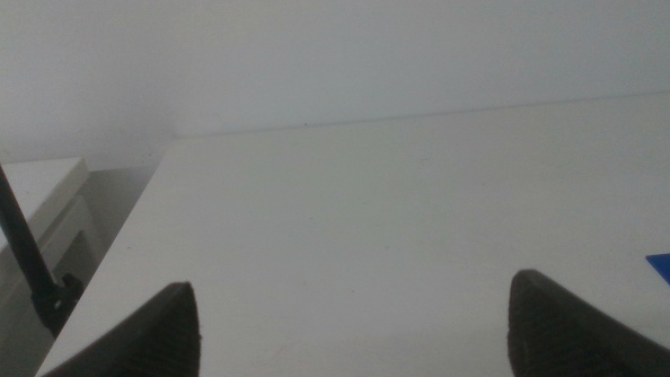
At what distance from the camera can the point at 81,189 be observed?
2.193 feet

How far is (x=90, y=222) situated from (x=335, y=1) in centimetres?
40.6

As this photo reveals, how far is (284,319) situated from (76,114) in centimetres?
43.1

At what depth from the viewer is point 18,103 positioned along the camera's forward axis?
24.35 inches

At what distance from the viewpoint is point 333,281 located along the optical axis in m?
0.38

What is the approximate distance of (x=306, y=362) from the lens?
0.32 meters

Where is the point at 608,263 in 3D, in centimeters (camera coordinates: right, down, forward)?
(19.5, 5.4, 36.5)

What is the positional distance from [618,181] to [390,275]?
24.0cm

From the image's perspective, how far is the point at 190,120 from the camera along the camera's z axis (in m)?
0.63

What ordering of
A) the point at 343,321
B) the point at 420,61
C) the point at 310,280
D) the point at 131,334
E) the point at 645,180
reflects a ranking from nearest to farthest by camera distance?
the point at 131,334
the point at 343,321
the point at 310,280
the point at 645,180
the point at 420,61

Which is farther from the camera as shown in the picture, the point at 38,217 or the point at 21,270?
the point at 38,217

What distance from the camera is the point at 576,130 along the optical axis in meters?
0.56

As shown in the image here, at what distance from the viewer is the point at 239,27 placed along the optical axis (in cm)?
57.6

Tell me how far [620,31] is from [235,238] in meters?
0.49

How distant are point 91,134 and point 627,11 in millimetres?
647

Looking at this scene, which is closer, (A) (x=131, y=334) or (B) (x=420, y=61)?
(A) (x=131, y=334)

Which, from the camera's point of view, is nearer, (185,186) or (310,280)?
(310,280)

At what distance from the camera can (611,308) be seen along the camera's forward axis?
32.7 cm

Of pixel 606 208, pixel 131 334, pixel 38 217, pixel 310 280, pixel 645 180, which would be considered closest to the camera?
pixel 131 334

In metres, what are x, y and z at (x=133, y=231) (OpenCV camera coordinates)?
(-0.185, 0.040, 0.475)

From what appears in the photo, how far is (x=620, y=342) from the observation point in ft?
0.27

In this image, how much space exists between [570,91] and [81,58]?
576mm

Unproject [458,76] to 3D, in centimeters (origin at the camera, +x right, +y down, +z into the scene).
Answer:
(14.7, -13.3, 60.4)
